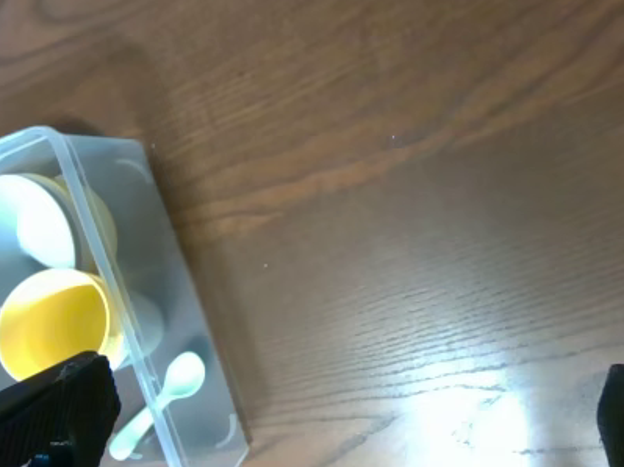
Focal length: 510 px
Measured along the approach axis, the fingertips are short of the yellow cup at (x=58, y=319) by 0.225 meters.
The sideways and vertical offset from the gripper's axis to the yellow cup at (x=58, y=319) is 0.211 meters to the left and 0.148 meters down.
